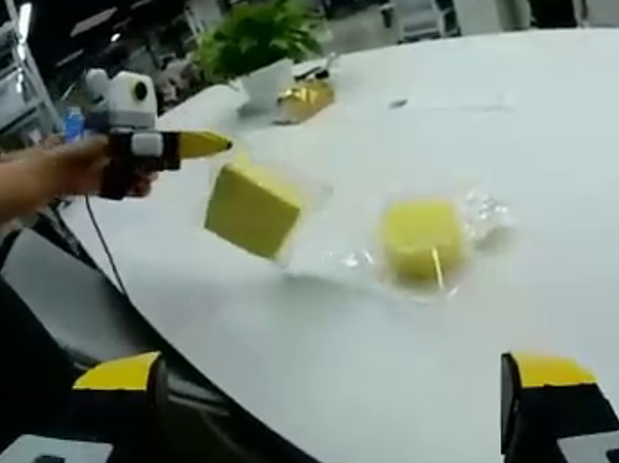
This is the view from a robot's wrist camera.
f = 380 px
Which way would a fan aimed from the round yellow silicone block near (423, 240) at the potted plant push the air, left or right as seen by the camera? Left.
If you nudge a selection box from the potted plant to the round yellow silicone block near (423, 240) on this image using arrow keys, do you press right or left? Right.
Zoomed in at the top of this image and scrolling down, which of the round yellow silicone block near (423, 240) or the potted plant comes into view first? The potted plant.
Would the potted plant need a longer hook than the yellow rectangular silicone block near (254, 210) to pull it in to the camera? Yes.
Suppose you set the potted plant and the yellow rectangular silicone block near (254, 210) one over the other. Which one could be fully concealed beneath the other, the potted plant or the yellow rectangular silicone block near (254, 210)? The yellow rectangular silicone block.
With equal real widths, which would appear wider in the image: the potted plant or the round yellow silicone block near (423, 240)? The round yellow silicone block.
